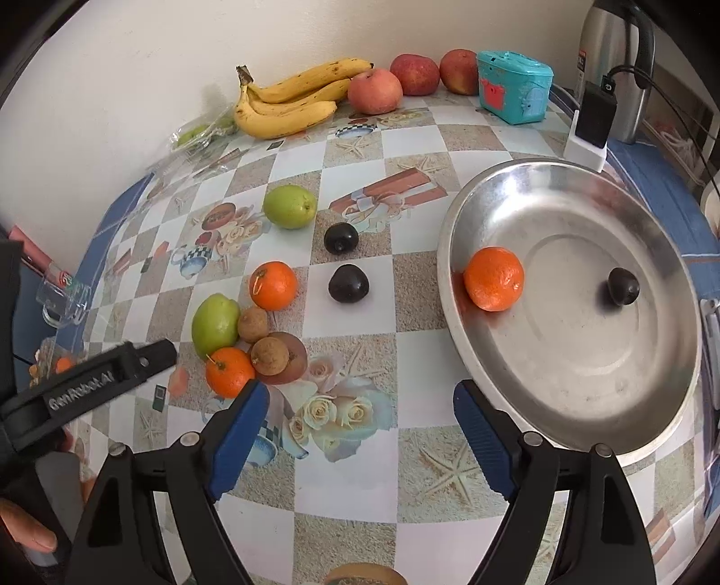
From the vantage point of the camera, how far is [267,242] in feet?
0.791

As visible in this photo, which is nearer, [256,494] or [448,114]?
[256,494]

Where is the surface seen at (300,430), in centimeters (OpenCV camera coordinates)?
(-3.8, 7.8, 16.4)

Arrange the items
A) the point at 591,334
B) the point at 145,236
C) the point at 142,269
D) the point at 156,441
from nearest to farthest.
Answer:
the point at 591,334 → the point at 156,441 → the point at 142,269 → the point at 145,236

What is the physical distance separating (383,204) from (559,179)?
0.161 m

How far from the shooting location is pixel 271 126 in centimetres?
31.0

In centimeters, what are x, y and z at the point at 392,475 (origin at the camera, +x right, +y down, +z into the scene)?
(2.0, 9.8, 14.1)

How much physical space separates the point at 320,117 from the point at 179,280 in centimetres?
27.1

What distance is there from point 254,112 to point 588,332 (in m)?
0.477

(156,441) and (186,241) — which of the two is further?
(186,241)

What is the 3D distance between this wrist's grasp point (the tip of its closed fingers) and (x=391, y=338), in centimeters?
5.5

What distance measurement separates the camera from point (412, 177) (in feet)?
0.759

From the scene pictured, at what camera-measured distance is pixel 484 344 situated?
0.150m

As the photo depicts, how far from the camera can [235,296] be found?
0.225 metres

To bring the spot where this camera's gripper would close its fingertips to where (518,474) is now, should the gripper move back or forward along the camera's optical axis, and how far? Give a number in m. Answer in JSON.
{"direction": "back", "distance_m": 0.070}

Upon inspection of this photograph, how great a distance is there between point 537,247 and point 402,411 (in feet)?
0.514

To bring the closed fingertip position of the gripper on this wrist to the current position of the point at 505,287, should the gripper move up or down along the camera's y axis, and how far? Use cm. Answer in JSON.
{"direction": "up", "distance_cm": 4.9}

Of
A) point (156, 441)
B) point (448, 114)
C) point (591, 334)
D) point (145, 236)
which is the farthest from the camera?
point (145, 236)

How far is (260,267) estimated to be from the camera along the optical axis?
0.192 m

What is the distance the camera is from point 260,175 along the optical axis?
0.292 m

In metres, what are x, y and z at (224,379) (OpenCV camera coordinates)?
(-0.089, 0.046, 0.164)

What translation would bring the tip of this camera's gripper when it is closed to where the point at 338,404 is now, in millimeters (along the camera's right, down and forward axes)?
(-14, 24, 37)

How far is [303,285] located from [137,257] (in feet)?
1.016

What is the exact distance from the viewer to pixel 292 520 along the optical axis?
138 millimetres

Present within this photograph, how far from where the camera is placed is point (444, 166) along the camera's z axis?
22.9cm

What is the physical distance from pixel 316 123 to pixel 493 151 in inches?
9.17

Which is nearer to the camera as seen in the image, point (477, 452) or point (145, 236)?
point (477, 452)
